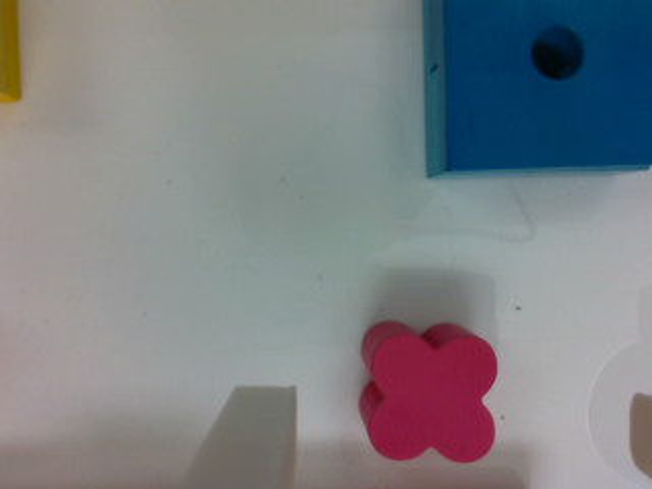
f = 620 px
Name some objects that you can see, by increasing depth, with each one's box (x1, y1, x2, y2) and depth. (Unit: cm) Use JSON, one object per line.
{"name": "blue block with hole", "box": [424, 0, 652, 177], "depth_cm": 19.0}
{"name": "pink flower-shaped block", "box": [361, 322, 497, 463], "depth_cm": 19.4}
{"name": "yellow block", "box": [0, 0, 20, 102], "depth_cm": 20.7}

